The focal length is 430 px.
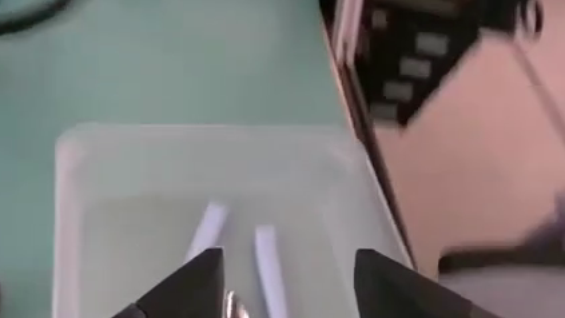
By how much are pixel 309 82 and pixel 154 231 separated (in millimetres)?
218

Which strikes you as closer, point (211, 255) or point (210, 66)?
point (211, 255)

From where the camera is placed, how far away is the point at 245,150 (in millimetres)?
294

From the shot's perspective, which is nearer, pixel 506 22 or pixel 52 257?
pixel 52 257

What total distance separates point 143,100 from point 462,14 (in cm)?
42.7

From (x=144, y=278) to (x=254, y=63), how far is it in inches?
9.19

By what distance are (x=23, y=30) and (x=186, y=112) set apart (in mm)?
153

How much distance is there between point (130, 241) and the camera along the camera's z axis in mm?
271

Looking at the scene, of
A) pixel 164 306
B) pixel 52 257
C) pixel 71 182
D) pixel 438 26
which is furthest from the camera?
pixel 438 26

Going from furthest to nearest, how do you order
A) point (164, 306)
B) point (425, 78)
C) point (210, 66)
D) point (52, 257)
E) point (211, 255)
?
point (425, 78)
point (210, 66)
point (52, 257)
point (211, 255)
point (164, 306)

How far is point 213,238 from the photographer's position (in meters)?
0.288

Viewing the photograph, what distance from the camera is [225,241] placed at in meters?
0.292

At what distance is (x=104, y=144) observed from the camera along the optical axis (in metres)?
0.306

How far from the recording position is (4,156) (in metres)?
0.279

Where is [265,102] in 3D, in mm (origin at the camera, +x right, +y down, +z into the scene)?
(-16, -50, 389)

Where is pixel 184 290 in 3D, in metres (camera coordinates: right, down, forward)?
(-0.018, 0.024, 0.077)

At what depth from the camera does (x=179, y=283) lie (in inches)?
3.18

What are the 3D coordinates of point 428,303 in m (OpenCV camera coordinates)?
(0.025, 0.025, 0.074)

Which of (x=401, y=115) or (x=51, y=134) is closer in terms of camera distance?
(x=51, y=134)

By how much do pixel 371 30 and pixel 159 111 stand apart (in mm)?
322

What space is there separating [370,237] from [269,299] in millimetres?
101

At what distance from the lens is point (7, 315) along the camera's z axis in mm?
223

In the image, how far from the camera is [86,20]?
0.379 meters
